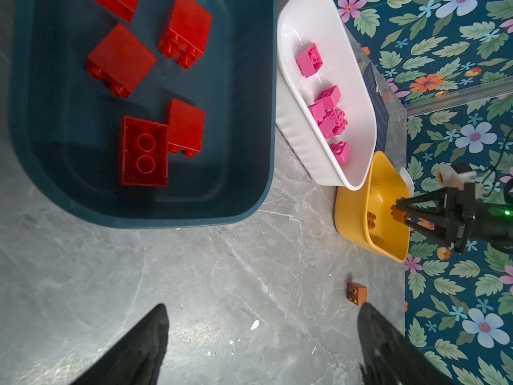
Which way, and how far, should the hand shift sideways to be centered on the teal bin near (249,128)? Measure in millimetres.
Close to 21 millimetres to the left.
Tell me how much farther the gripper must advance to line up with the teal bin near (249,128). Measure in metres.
Approx. 0.163 metres.
